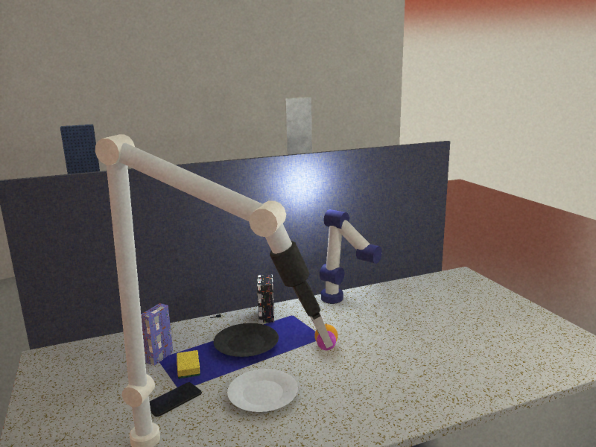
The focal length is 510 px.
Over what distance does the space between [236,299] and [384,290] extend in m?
0.654

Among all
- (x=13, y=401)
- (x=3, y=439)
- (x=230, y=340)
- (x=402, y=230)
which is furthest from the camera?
(x=402, y=230)

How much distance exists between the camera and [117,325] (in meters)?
2.109

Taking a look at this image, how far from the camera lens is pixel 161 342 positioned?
171.5cm

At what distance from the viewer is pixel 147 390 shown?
1295 mm

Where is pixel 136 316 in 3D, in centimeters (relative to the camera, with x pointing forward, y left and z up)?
(122.8, 38.9, -22.4)

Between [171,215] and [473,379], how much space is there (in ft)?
4.175

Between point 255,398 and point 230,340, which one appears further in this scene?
point 230,340

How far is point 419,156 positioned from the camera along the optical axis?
241.7cm

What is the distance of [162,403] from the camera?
1.495 metres

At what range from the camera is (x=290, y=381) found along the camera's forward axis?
157.6 centimetres

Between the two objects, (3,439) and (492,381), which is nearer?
(3,439)

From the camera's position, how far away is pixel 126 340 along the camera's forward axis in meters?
1.243

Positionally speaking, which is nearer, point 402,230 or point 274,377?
point 274,377

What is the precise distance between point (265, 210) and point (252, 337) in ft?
3.217

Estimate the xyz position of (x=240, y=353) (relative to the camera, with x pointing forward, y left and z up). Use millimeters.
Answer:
(1745, 198, -446)

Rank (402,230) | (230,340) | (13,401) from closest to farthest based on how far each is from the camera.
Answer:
(13,401)
(230,340)
(402,230)

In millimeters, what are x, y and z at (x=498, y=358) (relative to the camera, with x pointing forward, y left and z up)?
(1692, -667, -450)

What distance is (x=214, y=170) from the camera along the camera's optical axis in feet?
6.815

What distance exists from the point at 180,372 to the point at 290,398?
37.5cm

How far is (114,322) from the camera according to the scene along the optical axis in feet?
6.890

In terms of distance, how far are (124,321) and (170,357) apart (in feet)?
1.845

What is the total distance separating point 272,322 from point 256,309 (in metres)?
0.131
